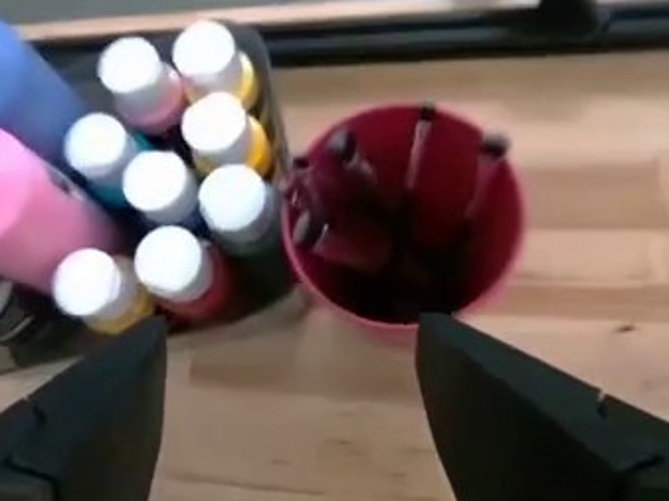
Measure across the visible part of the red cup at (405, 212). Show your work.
True size ~ 7.6 cm
Edges: (288, 245), (517, 182)
Apparent size = sqrt((517 - 288)**2 + (245 - 182)**2) = 238 px
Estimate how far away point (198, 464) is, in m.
0.324
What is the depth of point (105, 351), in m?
0.089
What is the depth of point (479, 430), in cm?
8.3
